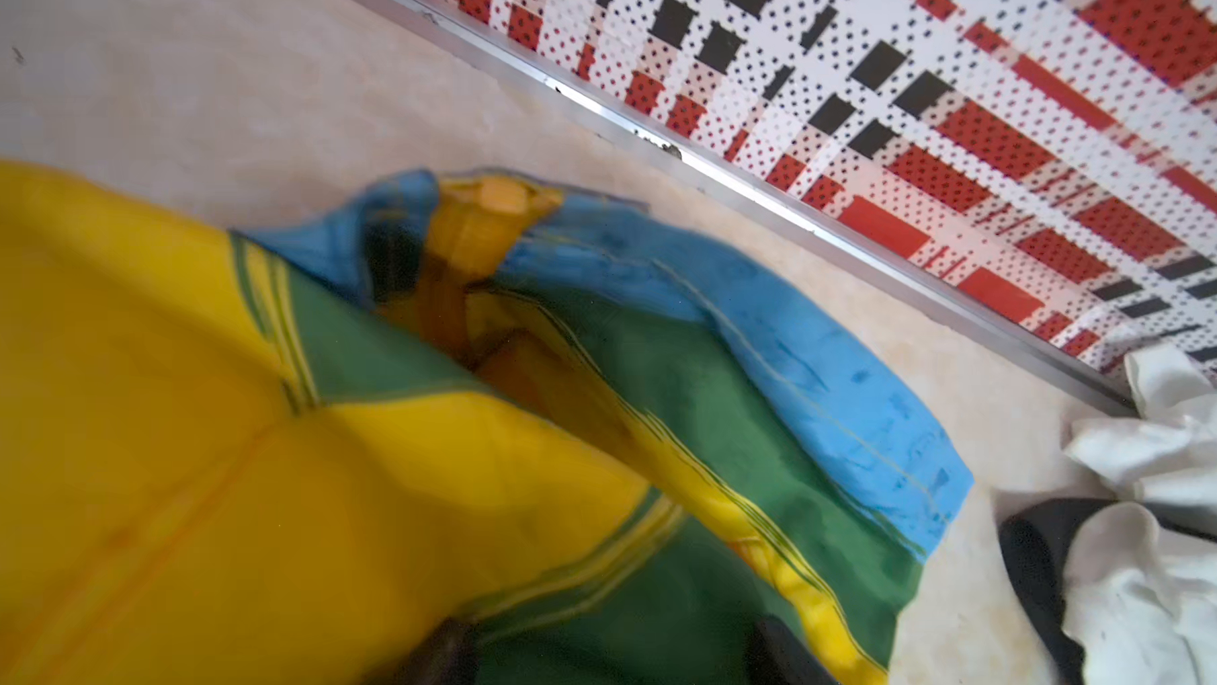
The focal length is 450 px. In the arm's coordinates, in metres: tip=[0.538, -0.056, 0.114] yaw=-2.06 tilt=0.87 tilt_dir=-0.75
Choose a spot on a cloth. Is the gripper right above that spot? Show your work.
Cloth: pixel (1146, 451)
Going straight down, the gripper lands at: (533, 609)
Offset right in the image ≈ 0.386 m
Offset up in the image ≈ 0.080 m
Image right, in the arm's axes = (cos(yaw), sin(yaw)) = (cos(-2.06), sin(-2.06)) = (-0.470, -0.883)
Image up, in the arm's axes = (-sin(yaw), cos(yaw)) = (0.883, -0.470)
Move = offset right * image right + offset up * image up = 0.386 * (-0.470, -0.883) + 0.080 * (0.883, -0.470) = (-0.111, -0.378) m
Goal = tip + move = (0.538, -0.056) + (-0.111, -0.378) = (0.427, -0.434) m
Length of the move = sqrt((-0.111)^2 + (-0.378)^2) = 0.394 m
Lined up (within 0.02 m)? 0.394 >= 0.02, so no
